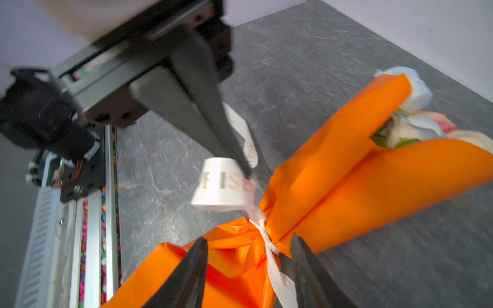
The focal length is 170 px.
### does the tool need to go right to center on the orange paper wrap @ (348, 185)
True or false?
true

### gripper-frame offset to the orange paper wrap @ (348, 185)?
right 11.3 centimetres, down 3.5 centimetres, forward 9.4 centimetres

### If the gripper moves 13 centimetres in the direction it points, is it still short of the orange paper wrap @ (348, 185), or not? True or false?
false

